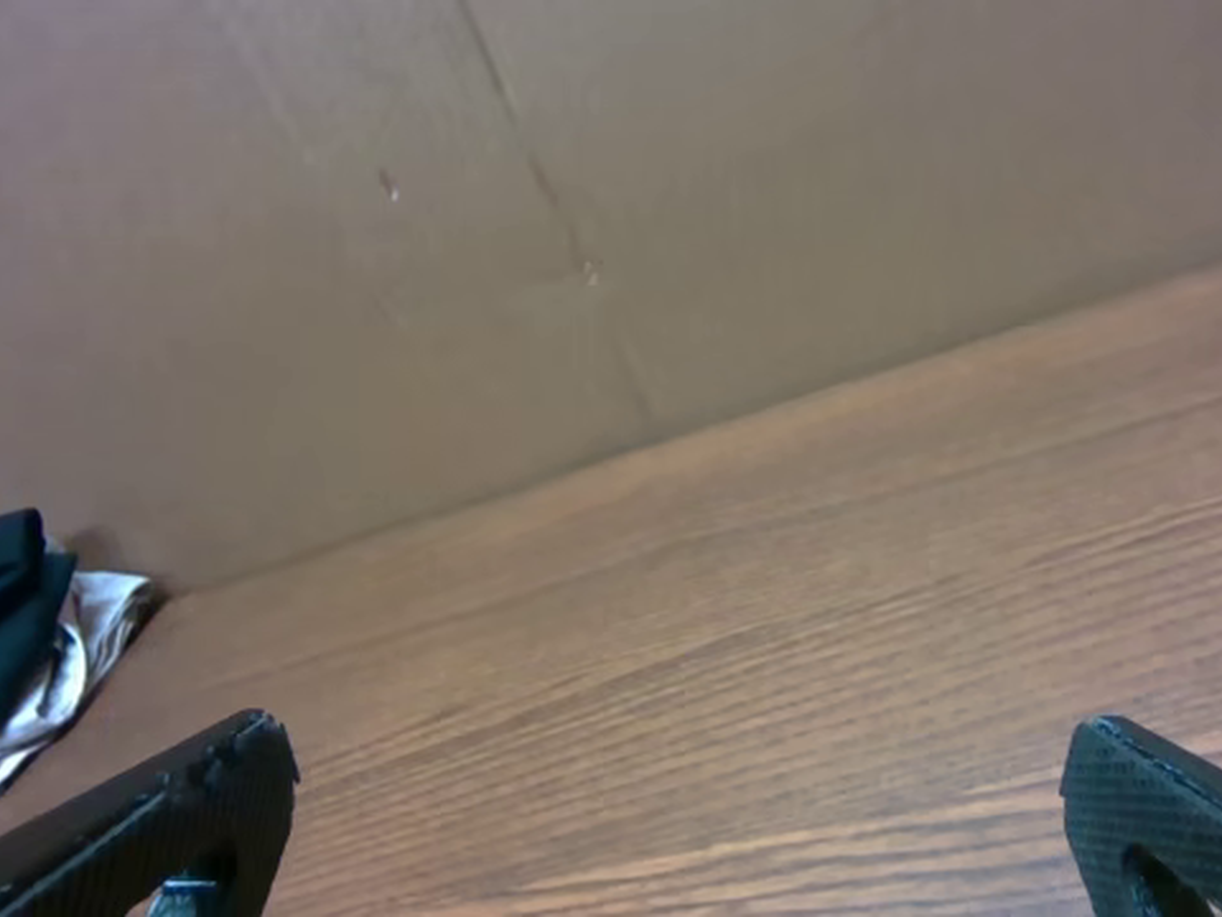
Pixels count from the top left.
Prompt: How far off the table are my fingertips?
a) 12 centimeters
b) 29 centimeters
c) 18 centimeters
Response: c)

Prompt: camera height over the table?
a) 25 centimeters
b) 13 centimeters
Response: a)

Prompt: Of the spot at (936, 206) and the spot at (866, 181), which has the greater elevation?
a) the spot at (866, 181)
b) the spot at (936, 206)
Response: a)

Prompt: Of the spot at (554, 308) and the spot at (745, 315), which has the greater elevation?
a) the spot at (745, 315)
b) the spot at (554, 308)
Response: b)

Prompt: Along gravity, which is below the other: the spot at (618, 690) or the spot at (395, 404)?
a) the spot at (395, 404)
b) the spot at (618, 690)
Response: b)

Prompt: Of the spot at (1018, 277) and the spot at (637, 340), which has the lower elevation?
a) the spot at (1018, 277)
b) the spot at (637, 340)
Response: a)

